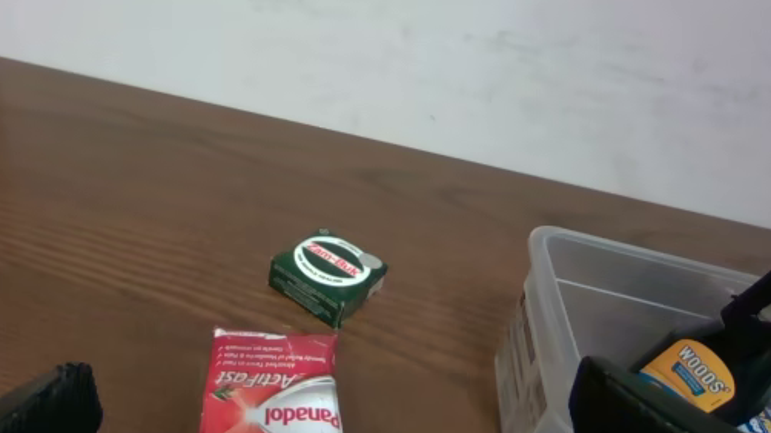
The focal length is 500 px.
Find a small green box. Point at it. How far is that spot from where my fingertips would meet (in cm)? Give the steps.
Where the fingertips would meet: pixel (318, 385), depth ≈ 9.5 cm
Small green box: pixel (327, 274), depth ≈ 34.4 cm
Forward = object depth − fingertip depth = 34.4 − 9.5 = 24.9 cm
Right of the fingertips ≈ 0.4 cm
Down from the fingertips ≈ 1.1 cm
Total distance = √(forward² + right² + down²) = √(24.9² + 0.4² + 1.1²) = 24.9 cm
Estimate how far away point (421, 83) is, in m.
0.58
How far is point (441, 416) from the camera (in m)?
0.29
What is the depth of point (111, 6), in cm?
59.6
